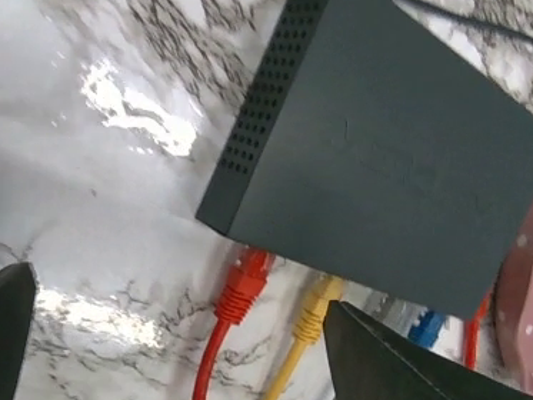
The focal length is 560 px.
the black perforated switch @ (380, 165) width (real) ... 10 cm
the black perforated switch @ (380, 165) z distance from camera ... 22 cm
